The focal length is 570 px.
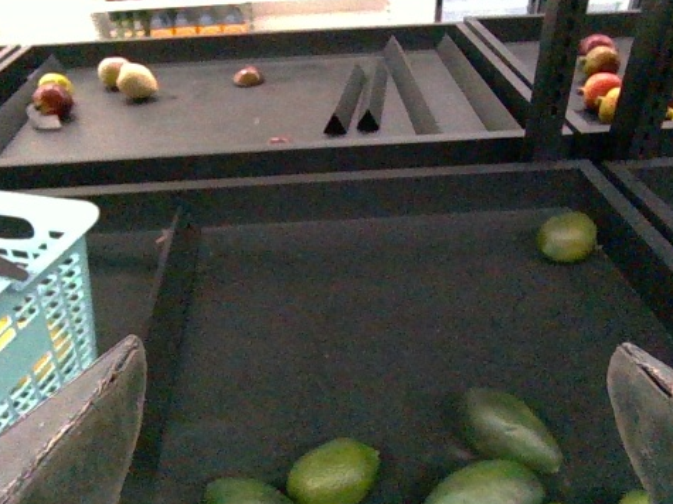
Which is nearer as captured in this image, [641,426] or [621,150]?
[641,426]

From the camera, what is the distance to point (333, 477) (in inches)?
19.18

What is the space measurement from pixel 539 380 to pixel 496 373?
0.04 metres

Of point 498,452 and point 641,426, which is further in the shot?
point 498,452

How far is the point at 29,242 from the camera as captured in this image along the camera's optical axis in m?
0.53

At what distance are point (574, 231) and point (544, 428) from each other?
0.36 meters

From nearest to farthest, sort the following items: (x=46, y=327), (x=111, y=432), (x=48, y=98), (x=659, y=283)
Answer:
(x=111, y=432) → (x=46, y=327) → (x=659, y=283) → (x=48, y=98)

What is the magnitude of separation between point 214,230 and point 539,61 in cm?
56.9

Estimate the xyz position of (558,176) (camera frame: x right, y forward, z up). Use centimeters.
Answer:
(35.0, 88.7, 12.0)

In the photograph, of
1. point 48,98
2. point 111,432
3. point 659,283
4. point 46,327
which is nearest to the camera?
point 111,432

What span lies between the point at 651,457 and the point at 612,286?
742mm

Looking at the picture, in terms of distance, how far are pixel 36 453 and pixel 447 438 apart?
54.0 cm

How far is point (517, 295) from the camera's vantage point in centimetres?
74.4

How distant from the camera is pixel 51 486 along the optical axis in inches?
2.79

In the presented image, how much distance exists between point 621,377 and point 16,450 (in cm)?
9.3

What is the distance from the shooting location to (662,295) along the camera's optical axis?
0.70 meters

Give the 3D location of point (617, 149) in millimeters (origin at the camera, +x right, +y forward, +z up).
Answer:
(467, 935, 172)

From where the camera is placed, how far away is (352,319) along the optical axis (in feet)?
2.36

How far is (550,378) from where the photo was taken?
624 mm

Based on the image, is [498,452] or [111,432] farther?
[498,452]

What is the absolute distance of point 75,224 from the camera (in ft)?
1.67

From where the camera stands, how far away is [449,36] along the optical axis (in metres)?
1.56

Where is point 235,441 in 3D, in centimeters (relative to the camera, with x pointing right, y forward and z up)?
(-10.1, 56.8, -18.9)
